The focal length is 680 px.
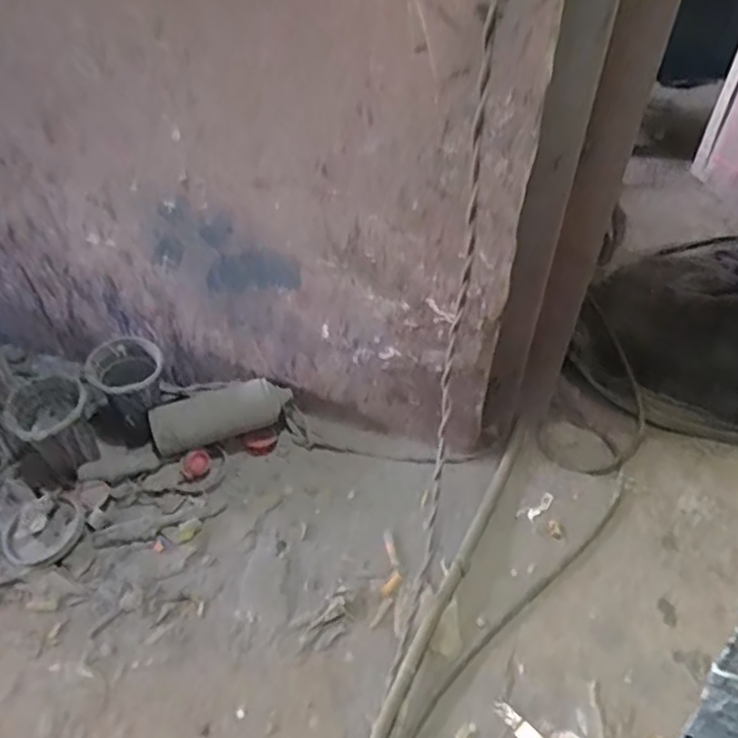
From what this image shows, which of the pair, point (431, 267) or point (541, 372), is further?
point (541, 372)

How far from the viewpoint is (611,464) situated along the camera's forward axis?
985 millimetres

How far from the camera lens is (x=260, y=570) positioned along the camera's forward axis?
0.849 meters

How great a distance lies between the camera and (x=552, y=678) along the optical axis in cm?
77.2

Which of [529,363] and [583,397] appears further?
[583,397]

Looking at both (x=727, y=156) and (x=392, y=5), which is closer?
(x=392, y=5)

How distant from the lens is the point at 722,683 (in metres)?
0.228

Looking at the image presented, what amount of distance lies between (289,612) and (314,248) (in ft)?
1.399

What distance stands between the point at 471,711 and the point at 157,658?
1.176 feet

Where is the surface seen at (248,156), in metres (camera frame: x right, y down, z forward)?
(-0.123, -0.218, 0.703)

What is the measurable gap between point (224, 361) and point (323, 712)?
0.484m

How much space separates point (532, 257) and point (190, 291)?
0.437m

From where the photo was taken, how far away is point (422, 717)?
2.405 feet

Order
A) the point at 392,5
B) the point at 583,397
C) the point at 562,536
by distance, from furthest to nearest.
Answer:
the point at 583,397 → the point at 562,536 → the point at 392,5

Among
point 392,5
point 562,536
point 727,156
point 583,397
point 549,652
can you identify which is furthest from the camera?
point 727,156

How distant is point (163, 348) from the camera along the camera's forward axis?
0.990 metres

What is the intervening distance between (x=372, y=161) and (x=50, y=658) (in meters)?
0.653

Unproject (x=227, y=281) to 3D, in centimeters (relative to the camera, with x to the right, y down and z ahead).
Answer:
(-17.7, -10.9, 85.5)

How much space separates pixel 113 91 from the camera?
0.752 metres

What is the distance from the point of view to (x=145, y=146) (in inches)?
28.74

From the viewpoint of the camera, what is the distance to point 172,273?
0.889 m

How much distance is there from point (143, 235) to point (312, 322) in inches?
8.97

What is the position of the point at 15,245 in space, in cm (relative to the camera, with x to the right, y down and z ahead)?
(-45.3, -15.9, 87.6)
